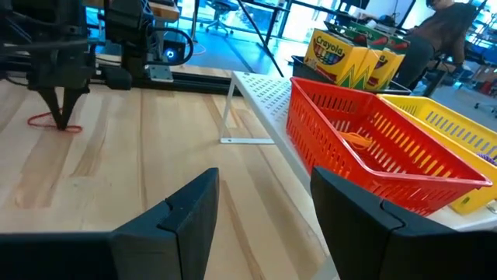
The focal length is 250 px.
Please find the distance between the box at (x=335, y=55) and the gripper's fingertips. Reply in plain English.
Around 0.254 meters to the box at (x=335, y=55).
Report the depth value at the yellow basket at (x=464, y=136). Reply in plain English.
Estimated at 0.305 meters.
Must the end effector translate rightward to align with the yellow basket? (Y/N)
Y
